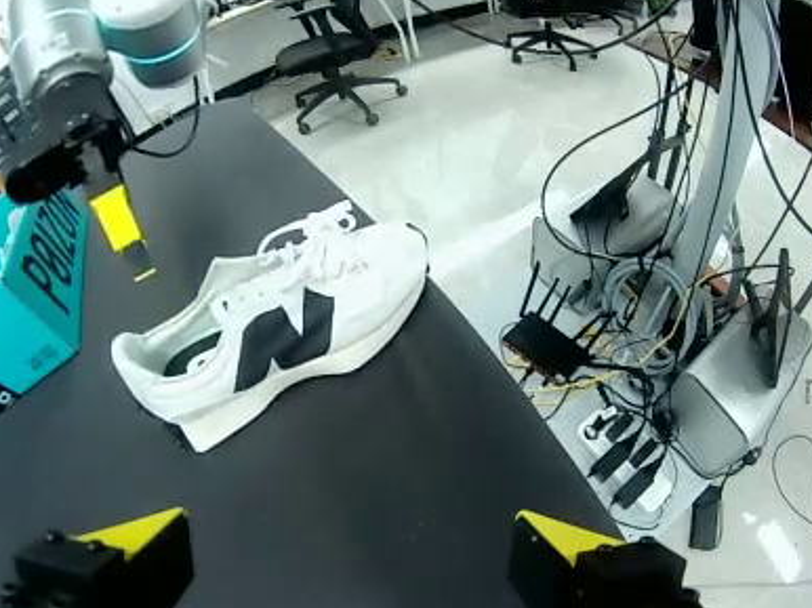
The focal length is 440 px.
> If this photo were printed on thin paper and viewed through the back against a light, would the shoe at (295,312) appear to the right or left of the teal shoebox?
left
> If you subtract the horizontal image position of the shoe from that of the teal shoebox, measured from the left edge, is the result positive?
no
